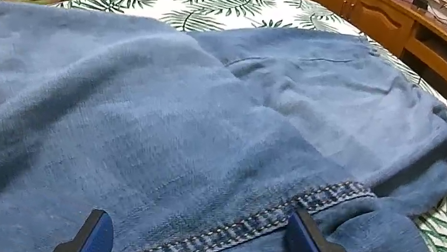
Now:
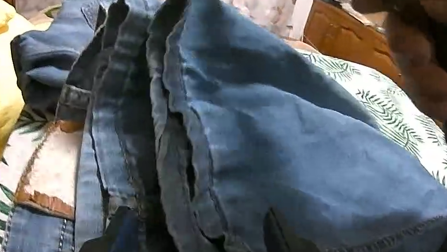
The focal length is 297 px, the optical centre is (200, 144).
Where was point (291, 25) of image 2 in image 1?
out of view
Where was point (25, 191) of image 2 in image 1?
out of view
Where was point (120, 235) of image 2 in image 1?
on the gripper
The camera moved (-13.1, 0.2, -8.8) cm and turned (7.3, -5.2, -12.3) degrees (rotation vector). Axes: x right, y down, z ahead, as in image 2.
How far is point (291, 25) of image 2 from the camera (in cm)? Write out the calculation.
Same point in image 1: out of view, so can't triangulate
Estimated depth ≈ 220.3 cm
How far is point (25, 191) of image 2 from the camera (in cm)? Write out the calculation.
Same point in image 1: out of view, so can't triangulate
Estimated depth ≈ 13.1 cm
